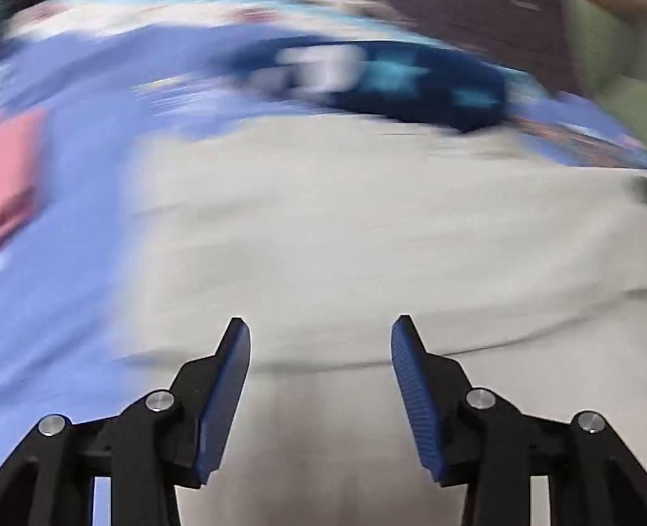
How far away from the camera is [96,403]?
14.7 centimetres

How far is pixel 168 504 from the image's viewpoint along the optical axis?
5.2cm

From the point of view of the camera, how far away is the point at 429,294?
21.3 centimetres

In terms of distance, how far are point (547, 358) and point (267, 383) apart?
16.1 centimetres

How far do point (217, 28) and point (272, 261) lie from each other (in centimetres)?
57.1

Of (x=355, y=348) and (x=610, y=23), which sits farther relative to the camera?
(x=610, y=23)

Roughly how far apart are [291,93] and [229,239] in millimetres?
292

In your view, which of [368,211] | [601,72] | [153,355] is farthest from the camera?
[601,72]

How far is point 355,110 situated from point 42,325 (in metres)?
0.37

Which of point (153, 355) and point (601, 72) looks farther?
point (601, 72)

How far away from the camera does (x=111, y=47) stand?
0.51 meters

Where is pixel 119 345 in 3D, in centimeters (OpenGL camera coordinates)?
(-9.8, -4.1, -16.5)

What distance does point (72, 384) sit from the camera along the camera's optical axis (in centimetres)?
15.2

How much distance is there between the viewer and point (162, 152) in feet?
0.83

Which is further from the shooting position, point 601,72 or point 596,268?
point 601,72

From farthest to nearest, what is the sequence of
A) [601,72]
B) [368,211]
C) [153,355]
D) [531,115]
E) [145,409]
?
[601,72] → [531,115] → [368,211] → [153,355] → [145,409]

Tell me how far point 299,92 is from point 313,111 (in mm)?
72

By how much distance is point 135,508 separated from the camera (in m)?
0.05

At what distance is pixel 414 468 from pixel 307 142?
0.24 meters

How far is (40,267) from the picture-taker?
213mm

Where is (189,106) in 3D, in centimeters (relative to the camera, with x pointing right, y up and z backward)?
(-13.0, 14.8, -33.3)

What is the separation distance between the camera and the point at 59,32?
539 mm

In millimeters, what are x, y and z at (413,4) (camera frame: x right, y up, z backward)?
(243, 681, -841)
